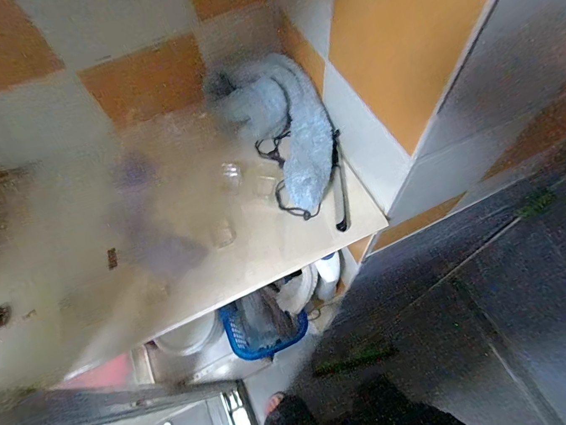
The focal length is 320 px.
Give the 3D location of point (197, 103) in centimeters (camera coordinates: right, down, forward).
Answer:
(-11.2, -14.2, 41.4)

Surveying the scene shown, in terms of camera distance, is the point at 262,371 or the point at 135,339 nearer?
the point at 135,339

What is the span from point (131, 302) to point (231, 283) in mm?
109

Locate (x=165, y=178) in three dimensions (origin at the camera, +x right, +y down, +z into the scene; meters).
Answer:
(-0.153, -0.044, 0.412)

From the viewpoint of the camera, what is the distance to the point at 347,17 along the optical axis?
0.927 ft

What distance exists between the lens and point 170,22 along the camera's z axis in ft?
1.222

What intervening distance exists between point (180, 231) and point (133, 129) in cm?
15.0

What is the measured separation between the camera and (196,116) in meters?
0.416

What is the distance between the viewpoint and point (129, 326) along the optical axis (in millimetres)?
324

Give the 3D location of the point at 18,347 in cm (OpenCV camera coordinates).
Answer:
(-28.0, 14.2, 33.4)

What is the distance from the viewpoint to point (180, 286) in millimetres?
342

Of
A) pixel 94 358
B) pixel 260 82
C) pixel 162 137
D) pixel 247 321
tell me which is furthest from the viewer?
pixel 247 321

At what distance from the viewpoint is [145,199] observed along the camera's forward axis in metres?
0.406

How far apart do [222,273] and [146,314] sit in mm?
88

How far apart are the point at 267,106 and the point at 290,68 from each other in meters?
0.072

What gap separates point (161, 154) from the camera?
1.361ft

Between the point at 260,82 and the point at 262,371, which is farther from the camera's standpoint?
the point at 262,371

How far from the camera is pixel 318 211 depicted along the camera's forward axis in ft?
1.215

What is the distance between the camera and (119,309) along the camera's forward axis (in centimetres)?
33.4

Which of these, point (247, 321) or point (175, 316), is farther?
point (247, 321)

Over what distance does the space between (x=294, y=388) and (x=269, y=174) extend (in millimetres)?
1126

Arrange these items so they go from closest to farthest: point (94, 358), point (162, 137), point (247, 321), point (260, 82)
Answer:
point (94, 358) < point (260, 82) < point (162, 137) < point (247, 321)

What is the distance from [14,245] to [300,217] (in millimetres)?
341
